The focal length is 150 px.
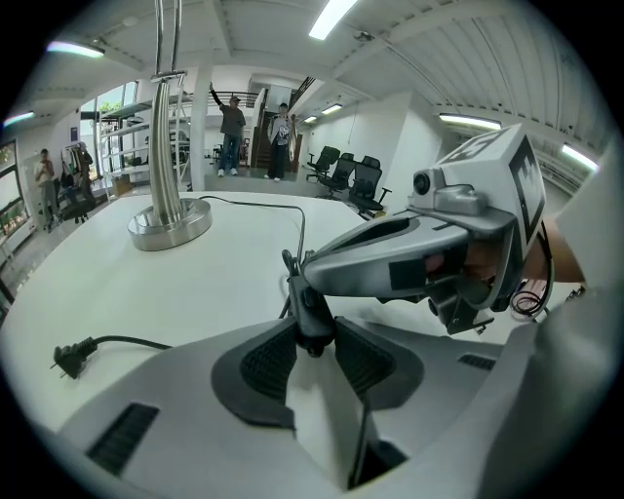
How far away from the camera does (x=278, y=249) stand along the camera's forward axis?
0.222m

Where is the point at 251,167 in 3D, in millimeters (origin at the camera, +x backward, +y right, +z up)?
(-4038, -1903, 2473)

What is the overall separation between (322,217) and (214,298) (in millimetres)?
296

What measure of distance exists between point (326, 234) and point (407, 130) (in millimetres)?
3436

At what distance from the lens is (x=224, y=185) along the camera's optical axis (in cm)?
269.2

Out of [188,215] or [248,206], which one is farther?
[248,206]

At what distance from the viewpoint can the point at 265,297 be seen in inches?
5.93

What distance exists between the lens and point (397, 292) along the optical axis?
7.7 centimetres

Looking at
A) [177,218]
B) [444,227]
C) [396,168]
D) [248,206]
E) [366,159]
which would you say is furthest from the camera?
[396,168]

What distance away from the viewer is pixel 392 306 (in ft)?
0.572

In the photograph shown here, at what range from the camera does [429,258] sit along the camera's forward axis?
0.067 metres

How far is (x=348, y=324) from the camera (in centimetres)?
8.7

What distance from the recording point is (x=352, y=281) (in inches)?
3.33

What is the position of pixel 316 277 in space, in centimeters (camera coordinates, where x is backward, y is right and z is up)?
(-9.5, 0.2, -2.0)

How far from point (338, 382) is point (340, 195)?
3.750m

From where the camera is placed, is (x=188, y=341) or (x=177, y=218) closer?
(x=188, y=341)

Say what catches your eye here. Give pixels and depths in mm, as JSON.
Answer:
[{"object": "switch", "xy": [310, 315], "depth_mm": 98}]

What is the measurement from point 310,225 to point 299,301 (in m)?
0.228
